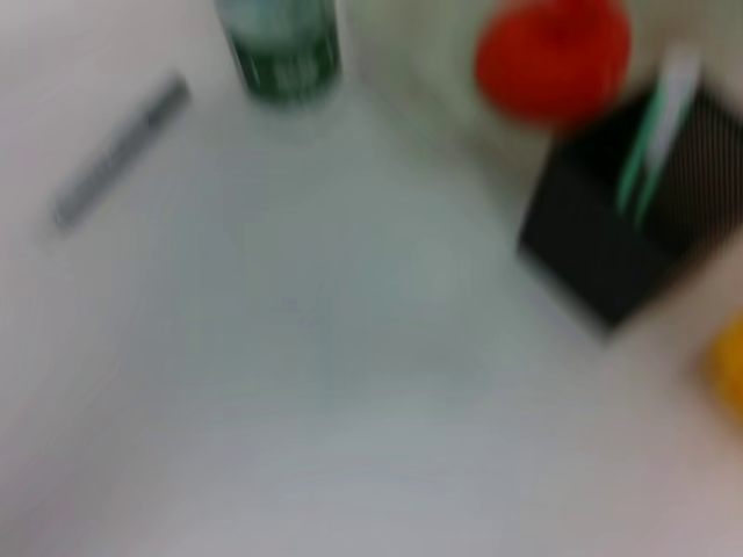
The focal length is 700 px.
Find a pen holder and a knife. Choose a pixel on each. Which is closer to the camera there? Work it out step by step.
Pen holder: at (627, 225), depth ~ 27.7 cm
Knife: at (121, 152), depth ~ 39.1 cm
Depths: 27.7 < 39.1
Closer to the camera: pen holder
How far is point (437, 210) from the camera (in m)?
0.369
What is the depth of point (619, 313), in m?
0.318
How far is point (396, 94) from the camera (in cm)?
39.6
